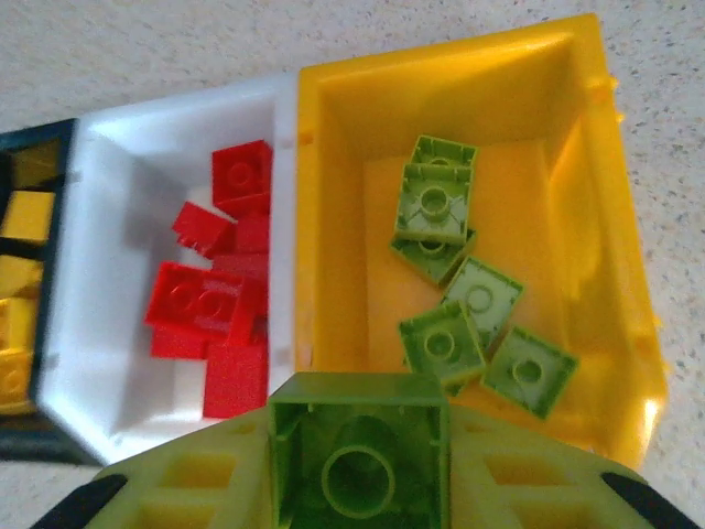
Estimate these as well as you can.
**what's the gap in depth from the spot at pixel (126, 127) to the spot at pixel (35, 90)
Measure in centimeters.**
Looks like 13.7 centimeters.

**How far apart are the spot at pixel (605, 446) and the spot at pixel (126, 127) in real space, point to point (centimeters)?**
About 25.3 centimeters apart.

**What is the distance between the camera and the spot at pixel (566, 239) (centimeters)?**
Around 20.1 centimeters.

**Would the spot at pixel (173, 295) be farther from the viewpoint than the spot at pixel (605, 446)?**
Yes.

**What's the range from the camera to the spot at pixel (85, 108) (centimeters)?**
It's 33.1 centimeters away.

**The spot at pixel (301, 303) closer than 40 centimeters to the lens?**
Yes.

